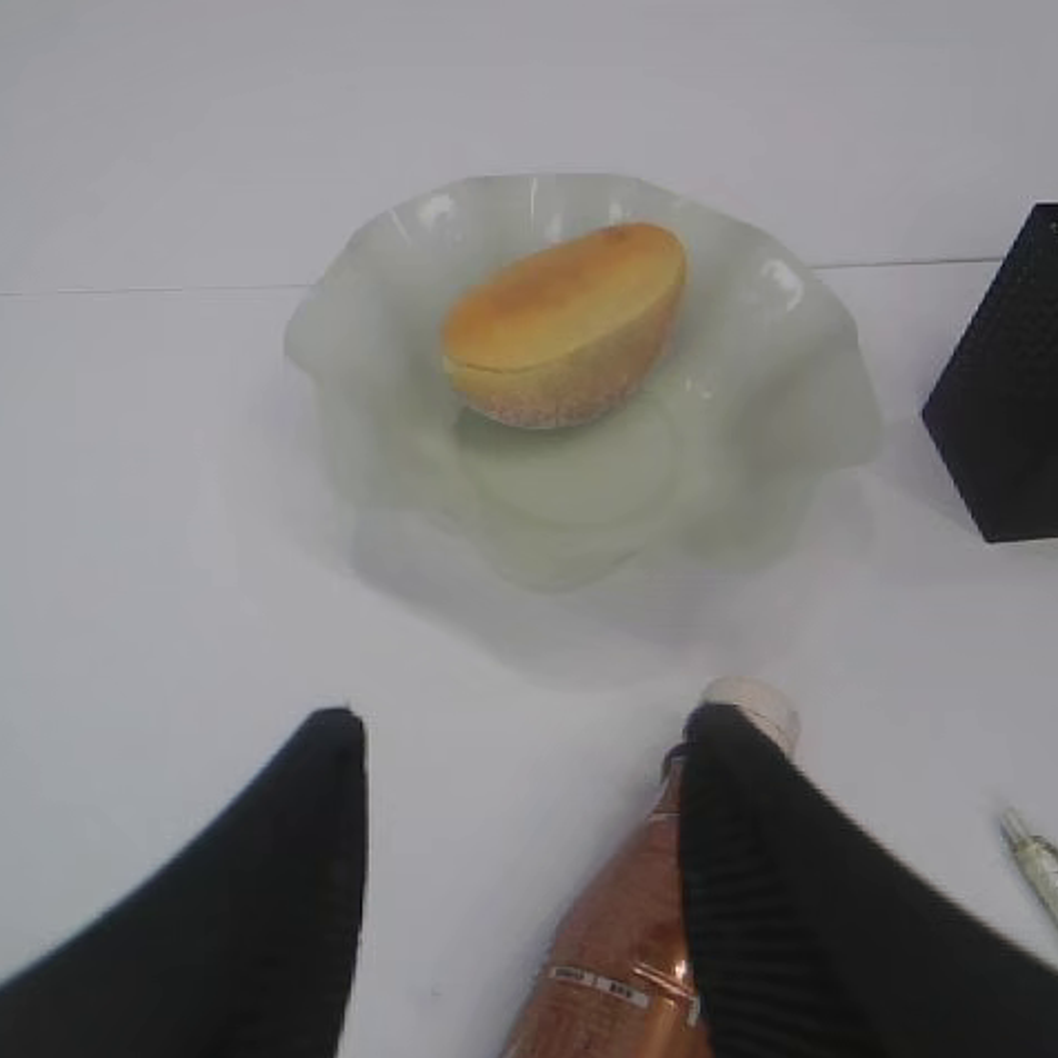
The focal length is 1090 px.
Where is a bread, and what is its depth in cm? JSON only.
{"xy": [559, 334], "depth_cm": 40.1}
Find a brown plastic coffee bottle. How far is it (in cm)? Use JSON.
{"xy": [614, 1001], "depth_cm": 26.0}
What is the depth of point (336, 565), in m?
0.403
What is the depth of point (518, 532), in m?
0.414
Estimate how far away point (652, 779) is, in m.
0.357
